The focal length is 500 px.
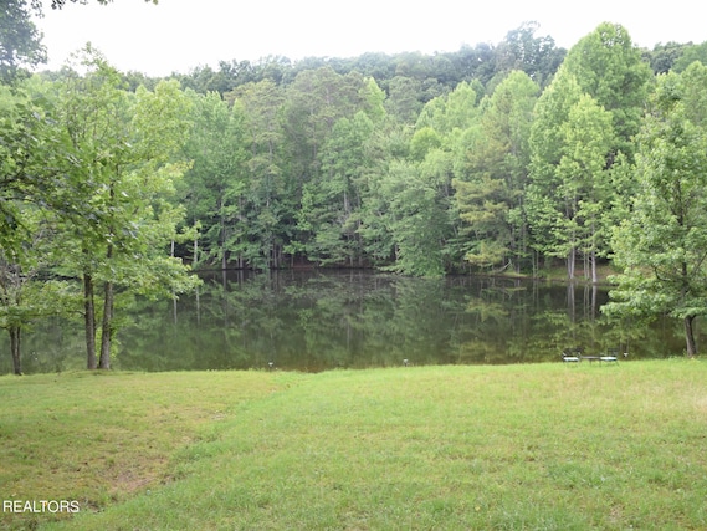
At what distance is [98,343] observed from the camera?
67.7 feet

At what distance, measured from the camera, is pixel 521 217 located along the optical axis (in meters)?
47.5

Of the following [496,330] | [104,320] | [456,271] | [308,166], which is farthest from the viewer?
[308,166]

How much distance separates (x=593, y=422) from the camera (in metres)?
8.92

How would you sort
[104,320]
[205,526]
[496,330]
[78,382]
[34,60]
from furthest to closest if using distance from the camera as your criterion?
[496,330] → [104,320] → [78,382] → [34,60] → [205,526]

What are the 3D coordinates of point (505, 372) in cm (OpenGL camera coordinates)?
(438, -308, -1435)

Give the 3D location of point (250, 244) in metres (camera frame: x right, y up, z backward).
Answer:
(-13.27, 2.73, -64.90)

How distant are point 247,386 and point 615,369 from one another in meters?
10.3

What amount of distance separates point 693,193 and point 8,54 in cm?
1927

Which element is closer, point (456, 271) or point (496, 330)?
point (496, 330)

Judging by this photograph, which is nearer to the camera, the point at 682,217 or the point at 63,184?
the point at 63,184

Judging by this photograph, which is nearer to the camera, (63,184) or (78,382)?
(63,184)

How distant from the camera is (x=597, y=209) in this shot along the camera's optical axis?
3899cm

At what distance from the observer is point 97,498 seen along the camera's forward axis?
701cm

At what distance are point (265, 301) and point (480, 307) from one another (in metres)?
16.1

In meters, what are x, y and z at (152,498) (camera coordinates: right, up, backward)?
(-2.71, -3.13, -6.82)

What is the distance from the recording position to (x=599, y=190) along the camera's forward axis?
133 feet

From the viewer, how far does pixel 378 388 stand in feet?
42.2

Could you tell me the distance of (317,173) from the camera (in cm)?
6770

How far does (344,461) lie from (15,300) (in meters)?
14.0

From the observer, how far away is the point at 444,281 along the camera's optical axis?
49113 mm

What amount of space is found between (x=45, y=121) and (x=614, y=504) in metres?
8.76

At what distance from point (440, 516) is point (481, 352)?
15.9m
